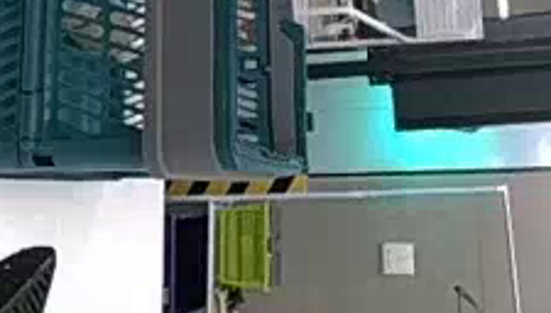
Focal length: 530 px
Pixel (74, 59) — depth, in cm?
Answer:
Approximately 35.8 cm
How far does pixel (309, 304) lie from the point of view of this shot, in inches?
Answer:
Approximately 90.9 in
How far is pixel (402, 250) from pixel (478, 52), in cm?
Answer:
Approximately 100.0 cm
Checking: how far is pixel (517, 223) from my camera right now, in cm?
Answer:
Approximately 215.3 cm
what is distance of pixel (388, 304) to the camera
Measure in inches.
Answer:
Approximately 88.3 in
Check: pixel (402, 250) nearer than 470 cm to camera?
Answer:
Yes
